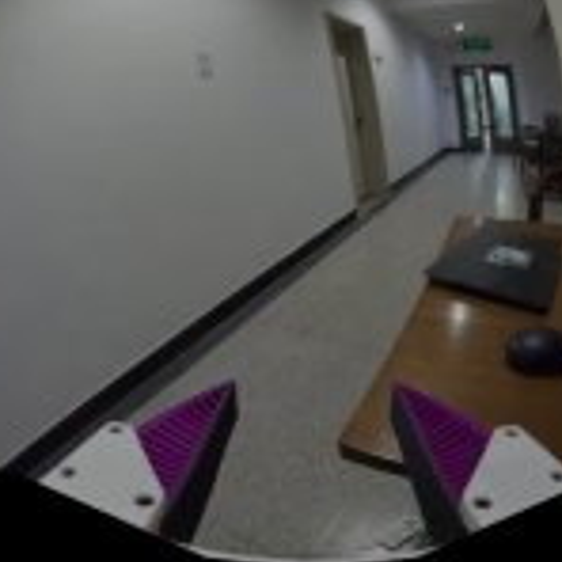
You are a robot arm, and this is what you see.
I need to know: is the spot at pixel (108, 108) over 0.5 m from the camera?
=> yes
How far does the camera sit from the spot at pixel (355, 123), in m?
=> around 3.529 m
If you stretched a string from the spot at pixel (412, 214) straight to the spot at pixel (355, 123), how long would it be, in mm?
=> around 1328 mm
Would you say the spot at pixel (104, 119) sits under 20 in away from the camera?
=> no
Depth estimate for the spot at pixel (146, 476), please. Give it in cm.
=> around 7.7 cm
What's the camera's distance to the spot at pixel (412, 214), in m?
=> around 3.146 m
